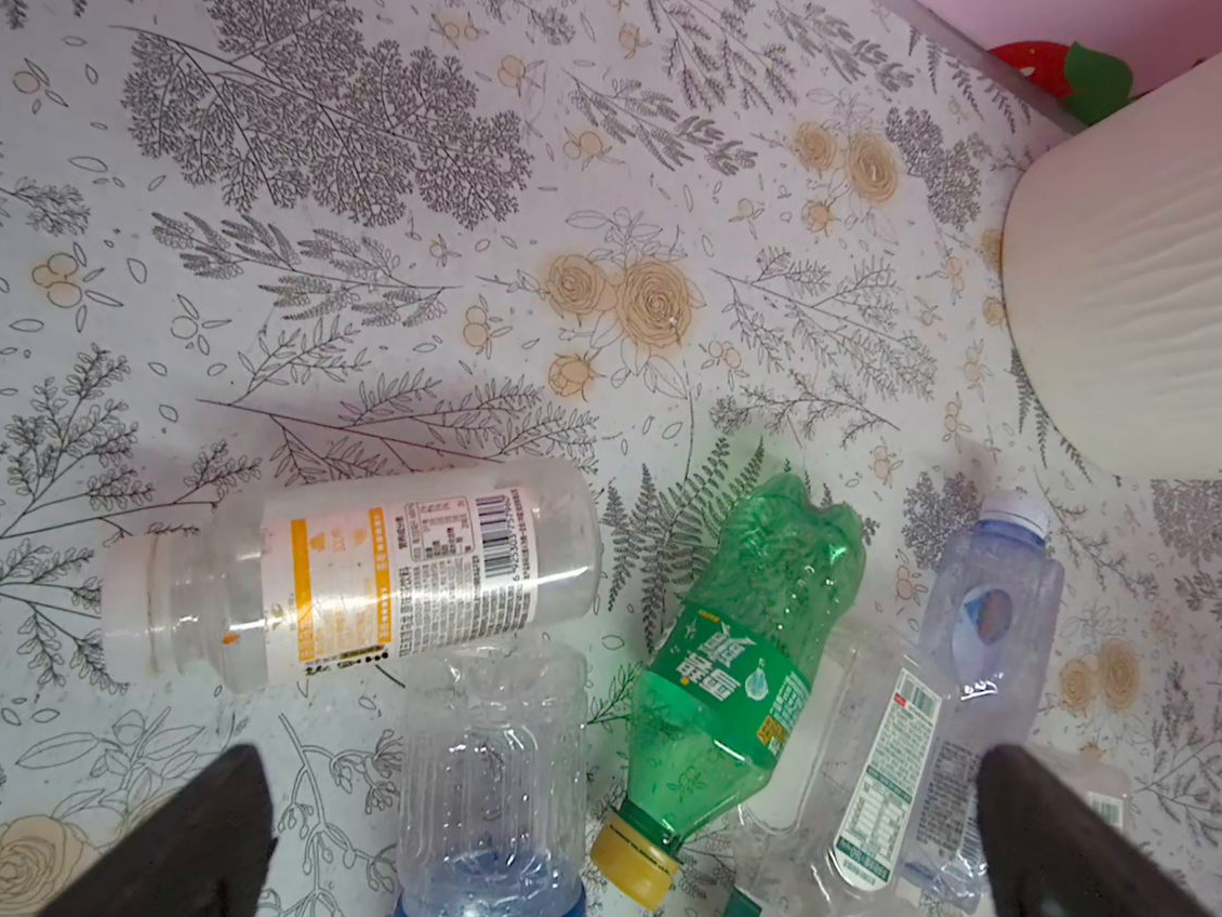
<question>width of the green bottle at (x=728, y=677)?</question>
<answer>approximately 5.7cm</answer>
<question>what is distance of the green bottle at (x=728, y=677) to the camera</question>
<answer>approximately 27.0cm</answer>
